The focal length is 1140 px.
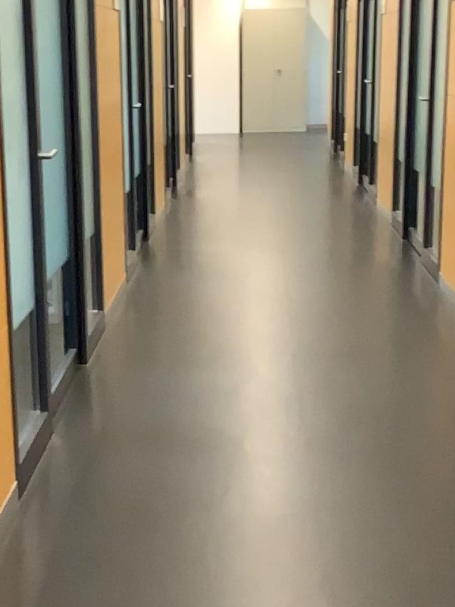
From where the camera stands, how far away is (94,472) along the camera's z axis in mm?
3803

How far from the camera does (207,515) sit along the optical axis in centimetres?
344

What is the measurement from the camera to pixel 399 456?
391cm

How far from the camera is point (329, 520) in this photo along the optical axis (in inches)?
133

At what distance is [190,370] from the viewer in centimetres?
494

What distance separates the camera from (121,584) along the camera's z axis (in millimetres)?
2985
